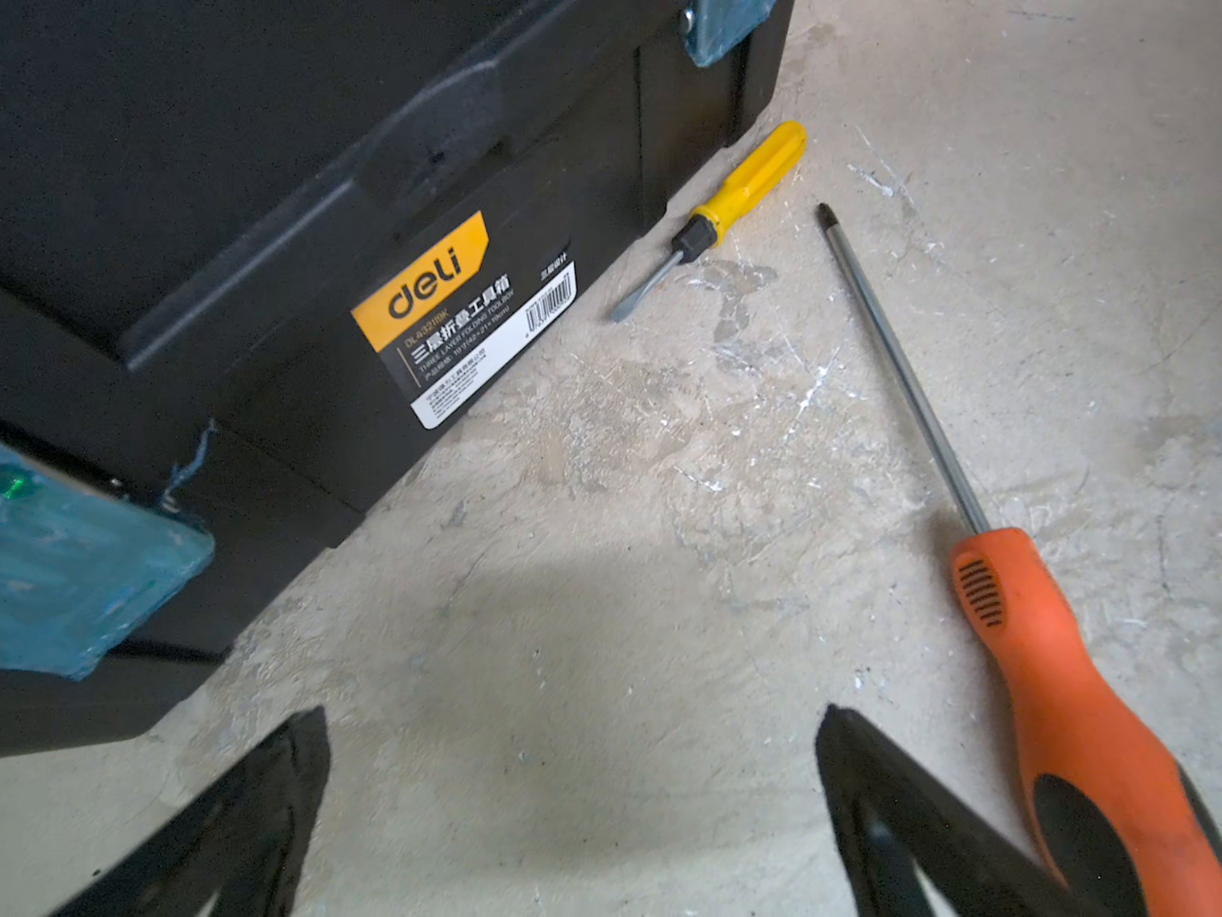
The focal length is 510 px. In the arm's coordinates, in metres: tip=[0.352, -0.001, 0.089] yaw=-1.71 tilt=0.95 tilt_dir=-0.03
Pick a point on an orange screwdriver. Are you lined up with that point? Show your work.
Orange screwdriver: pixel (1126, 832)
Going straight down, the gripper lands at: (618, 737)
Offset right in the picture ≈ 0.116 m
Offset up in the picture ≈ -0.018 m
Picture right, in the arm's axes = (cos(yaw), sin(yaw)) = (cos(-1.71), sin(-1.71)) = (-0.139, -0.990)
Picture up, in the arm's axes = (-sin(yaw), cos(yaw)) = (0.990, -0.139)
Move = offset right · picture right + offset up · picture up = 0.116 · (-0.139, -0.990) + (-0.018) · (0.990, -0.139) = (-0.034, -0.112) m
New position = tip + move = (0.352, -0.001) + (-0.034, -0.112) = (0.318, -0.113) m
Distance to move = √((-0.034)² + (-0.112)²) = 0.117 m
Lined up (within 0.02 m)? 0.117 ≥ 0.02, so no
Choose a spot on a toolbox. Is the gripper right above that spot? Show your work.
Toolbox: pixel (234, 227)
Going straight down, the gripper lands at: (618, 737)
Offset right in the picture ≈ -0.067 m
Offset up in the picture ≈ 0.092 m
Picture right, in the arm's axes = (cos(yaw), sin(yaw)) = (cos(-1.71), sin(-1.71)) = (-0.139, -0.990)
Picture up, in the arm's axes = (-sin(yaw), cos(yaw)) = (0.990, -0.139)
Move = offset right · picture right + offset up · picture up = -0.067 · (-0.139, -0.990) + 0.092 · (0.990, -0.139) = (0.100, 0.054) m
New position = tip + move = (0.352, -0.001) + (0.100, 0.054) = (0.452, 0.053) m
Distance to move = √(0.100² + 0.054²) = 0.114 m
Lined up (within 0.02 m)? 0.114 ≥ 0.02, so no
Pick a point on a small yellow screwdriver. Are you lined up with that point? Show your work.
Small yellow screwdriver: pixel (774, 157)
Going straight down, the gripper lands at: (618, 737)
Offset right in the picture ≈ 0.082 m
Offset up in the picture ≈ 0.219 m
Picture right, in the arm's axes = (cos(yaw), sin(yaw)) = (cos(-1.71), sin(-1.71)) = (-0.139, -0.990)
Picture up, in the arm's axes = (-sin(yaw), cos(yaw)) = (0.990, -0.139)
Move = offset right · picture right + offset up · picture up = 0.082 · (-0.139, -0.990) + 0.219 · (0.990, -0.139) = (0.205, -0.112) m
New position = tip + move = (0.352, -0.001) + (0.205, -0.112) = (0.557, -0.113) m
Distance to move = √(0.205² + (-0.112)²) = 0.234 m
Lined up (within 0.02 m)? 0.234 ≥ 0.02, so no
